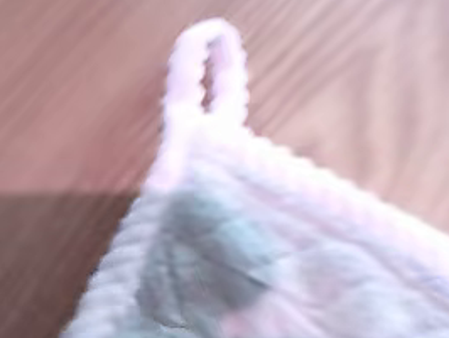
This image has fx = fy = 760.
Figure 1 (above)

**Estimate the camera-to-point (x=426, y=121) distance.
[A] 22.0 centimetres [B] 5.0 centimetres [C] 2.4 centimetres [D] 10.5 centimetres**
[A]

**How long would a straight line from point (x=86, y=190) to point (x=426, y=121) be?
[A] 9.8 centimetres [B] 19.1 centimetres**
[A]

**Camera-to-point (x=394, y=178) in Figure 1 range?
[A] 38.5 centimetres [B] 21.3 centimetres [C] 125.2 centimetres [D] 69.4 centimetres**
[B]

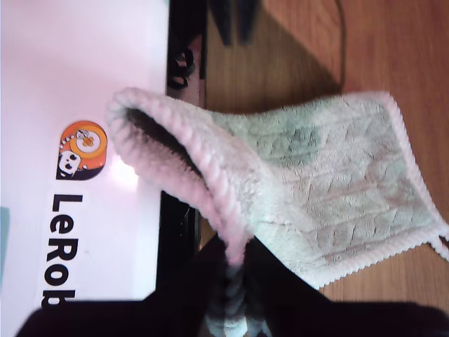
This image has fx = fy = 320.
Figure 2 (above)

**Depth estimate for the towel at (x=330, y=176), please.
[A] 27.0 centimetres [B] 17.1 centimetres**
[A]

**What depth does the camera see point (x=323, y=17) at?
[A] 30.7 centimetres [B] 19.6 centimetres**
[A]

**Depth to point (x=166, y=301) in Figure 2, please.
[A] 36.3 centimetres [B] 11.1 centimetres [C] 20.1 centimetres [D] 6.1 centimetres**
[D]

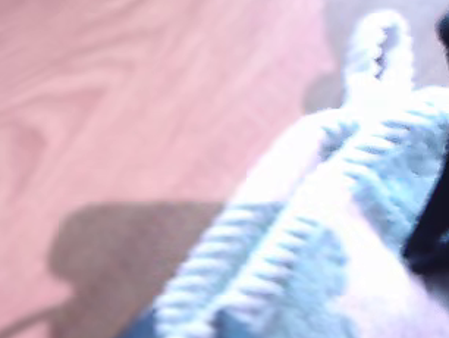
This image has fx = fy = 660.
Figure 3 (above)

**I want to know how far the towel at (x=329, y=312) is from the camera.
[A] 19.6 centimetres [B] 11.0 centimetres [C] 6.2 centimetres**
[A]

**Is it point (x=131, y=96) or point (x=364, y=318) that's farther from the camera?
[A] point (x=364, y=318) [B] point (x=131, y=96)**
[B]

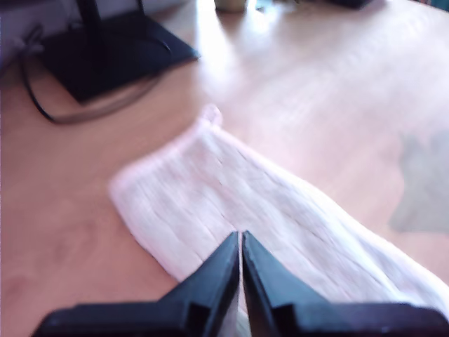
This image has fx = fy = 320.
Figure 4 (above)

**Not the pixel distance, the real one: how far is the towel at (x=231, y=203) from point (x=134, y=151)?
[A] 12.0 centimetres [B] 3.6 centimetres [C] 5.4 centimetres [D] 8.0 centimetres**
[A]

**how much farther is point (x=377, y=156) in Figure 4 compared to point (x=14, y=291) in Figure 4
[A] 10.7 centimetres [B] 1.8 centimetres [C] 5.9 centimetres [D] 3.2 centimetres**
[A]

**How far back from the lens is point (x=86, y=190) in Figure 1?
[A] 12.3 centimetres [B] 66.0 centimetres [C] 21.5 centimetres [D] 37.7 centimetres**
[C]

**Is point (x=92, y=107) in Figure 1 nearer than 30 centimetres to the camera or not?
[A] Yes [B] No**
[A]

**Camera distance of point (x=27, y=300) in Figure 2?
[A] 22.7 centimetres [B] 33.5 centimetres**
[A]

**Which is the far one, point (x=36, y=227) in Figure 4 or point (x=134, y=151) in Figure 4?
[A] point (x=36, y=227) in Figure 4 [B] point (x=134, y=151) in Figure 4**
[B]

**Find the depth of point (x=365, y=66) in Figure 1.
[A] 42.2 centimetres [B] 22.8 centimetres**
[B]

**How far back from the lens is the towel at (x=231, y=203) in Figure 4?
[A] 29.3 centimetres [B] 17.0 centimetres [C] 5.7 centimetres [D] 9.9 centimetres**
[A]

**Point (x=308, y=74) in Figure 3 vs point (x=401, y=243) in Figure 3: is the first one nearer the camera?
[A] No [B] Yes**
[A]

